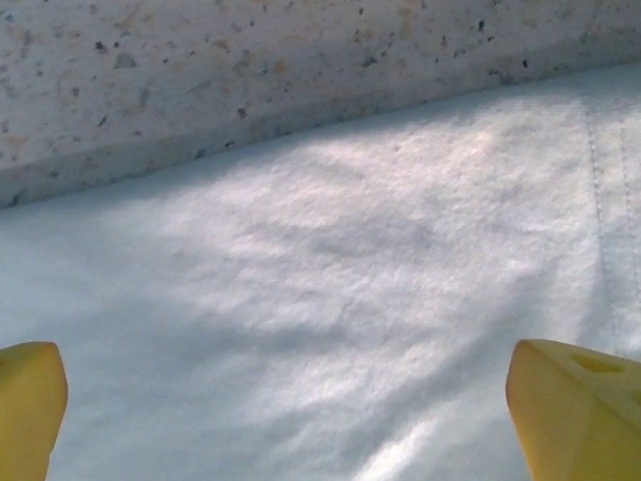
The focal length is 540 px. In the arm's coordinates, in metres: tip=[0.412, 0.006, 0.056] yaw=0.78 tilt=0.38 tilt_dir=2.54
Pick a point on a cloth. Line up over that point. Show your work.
Cloth: pixel (295, 312)
Spot straight below the gripper: (297, 292)
Gap right in the image ≈ -0.001 m
Gap up in the image ≈ -0.005 m
Image right, in the arm's axes = (cos(yaw), sin(yaw)) = (cos(0.78), sin(0.78)) = (0.711, 0.703)
Image up, in the arm's axes = (-sin(yaw), cos(yaw)) = (-0.703, 0.711)
Move = gap right * image right + gap up * image up = -0.001 * (0.711, 0.703) + (-0.005) * (-0.703, 0.711) = (0.003, -0.004) m
Goal = tip + move = (0.412, 0.006) + (0.003, -0.004) = (0.415, 0.002) m
Length of the move = sqrt(0.003^2 + (-0.004)^2) = 0.005 m
Lined up to begin with (within 0.02 m)? 0.005 < 0.02, so yes
